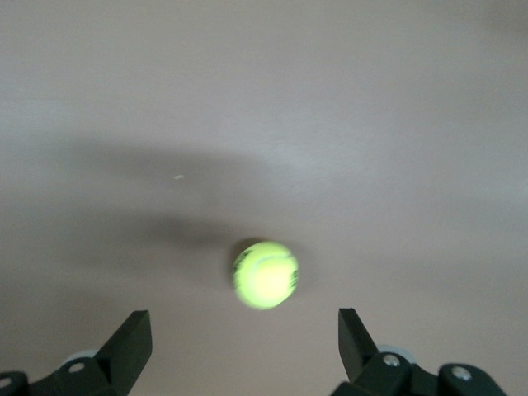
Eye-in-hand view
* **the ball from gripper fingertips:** 0.168 m
